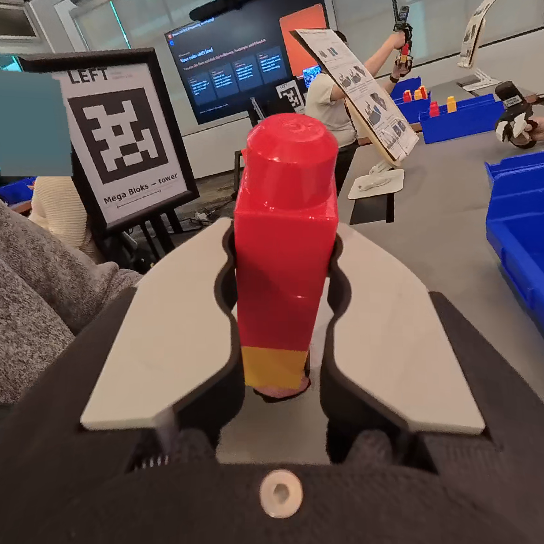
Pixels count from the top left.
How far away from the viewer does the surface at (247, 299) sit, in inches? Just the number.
5.2
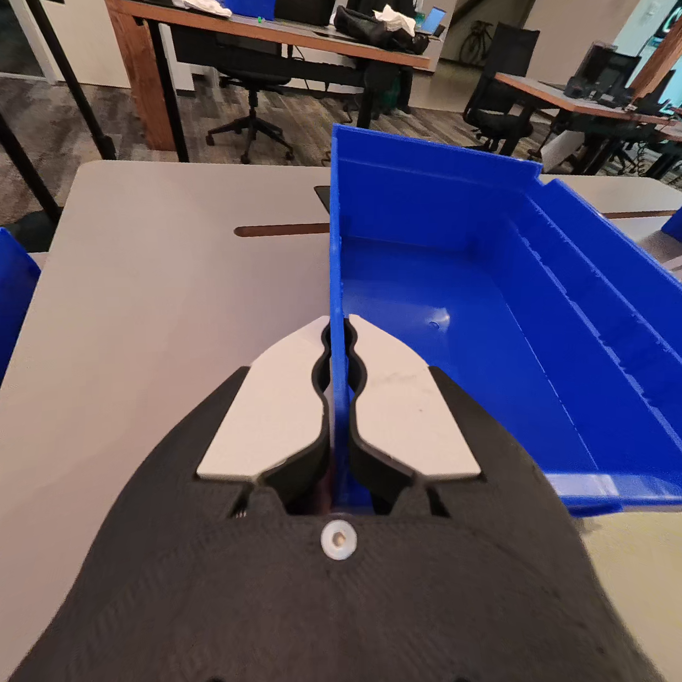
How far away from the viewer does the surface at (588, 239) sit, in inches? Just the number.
8.9
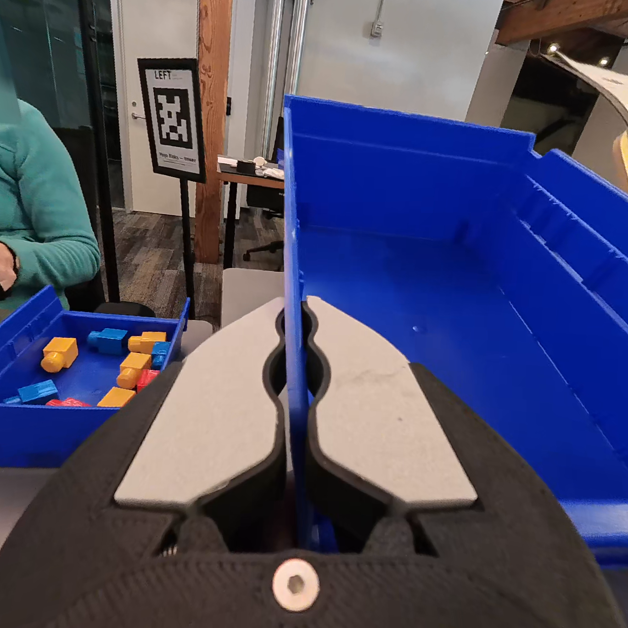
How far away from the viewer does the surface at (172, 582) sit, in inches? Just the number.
1.8
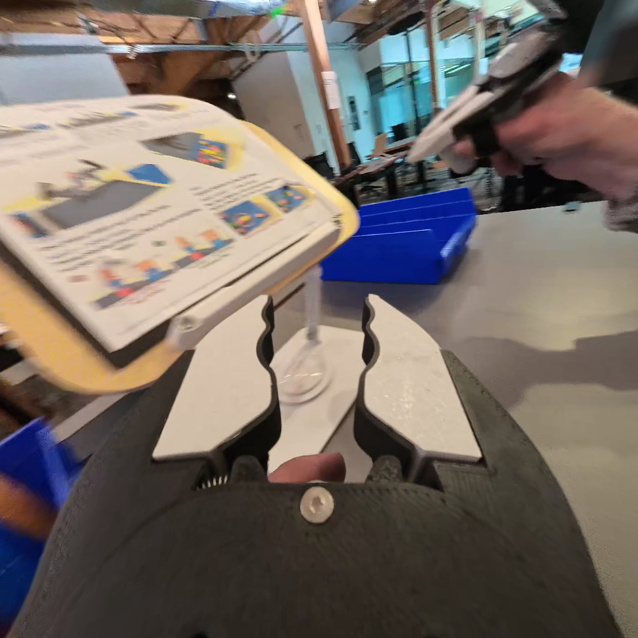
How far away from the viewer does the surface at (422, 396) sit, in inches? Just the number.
2.9
